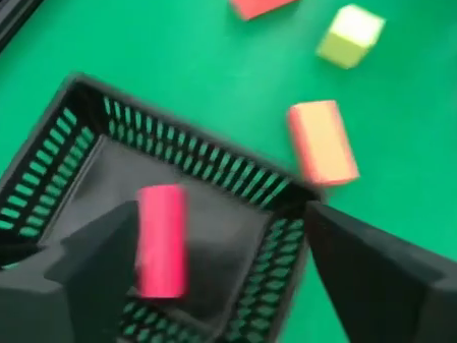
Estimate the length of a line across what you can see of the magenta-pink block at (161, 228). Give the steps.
Real size ≈ 6.5 cm
Opposite edges: (161, 184), (161, 298)
Apparent size = 298 - 184 = 114 px
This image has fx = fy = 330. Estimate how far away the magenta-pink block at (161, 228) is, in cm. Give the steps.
Depth = focal length · real size / apparent size = 330 · 6.5 / 114 = 18.8 cm
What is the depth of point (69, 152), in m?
0.21
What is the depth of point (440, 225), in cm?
23.3
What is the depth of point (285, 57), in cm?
27.0
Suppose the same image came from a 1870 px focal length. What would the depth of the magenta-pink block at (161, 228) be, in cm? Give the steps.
Depth = focal length · real size / apparent size = 1870 · 6.5 / 114 = 106.6 cm
